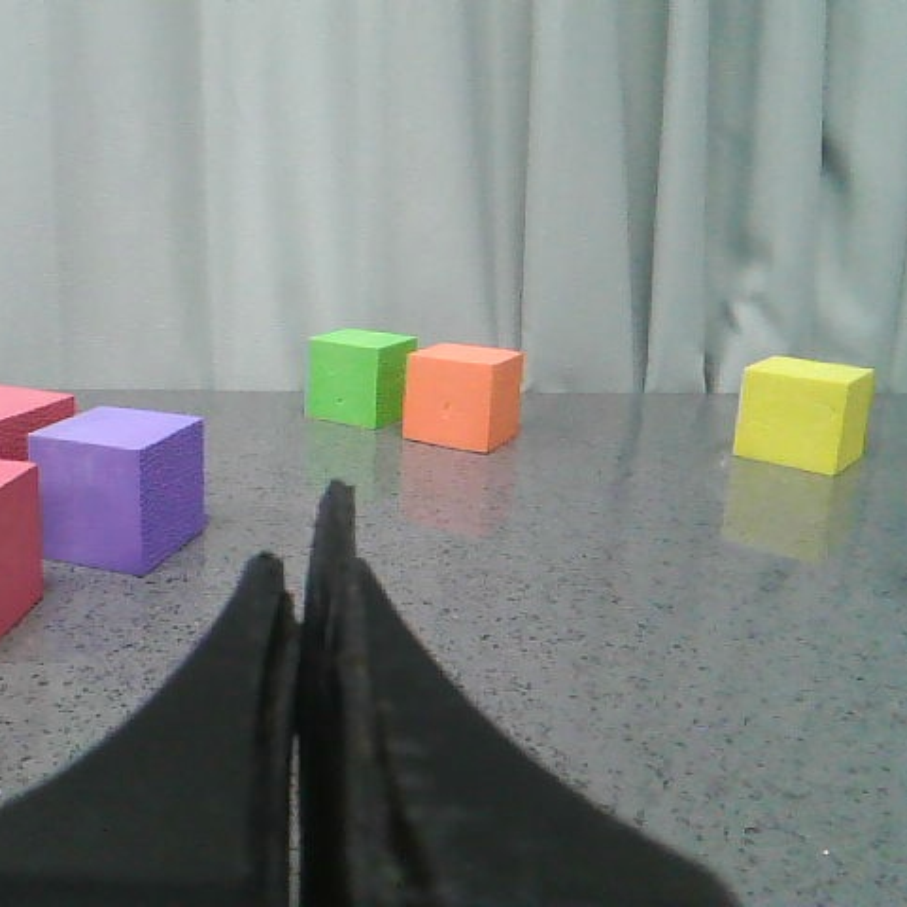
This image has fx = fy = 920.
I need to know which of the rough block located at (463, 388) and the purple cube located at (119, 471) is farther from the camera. The rough block
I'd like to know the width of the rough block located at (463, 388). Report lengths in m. 0.077 meters
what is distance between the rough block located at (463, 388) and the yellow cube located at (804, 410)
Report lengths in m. 0.210 meters
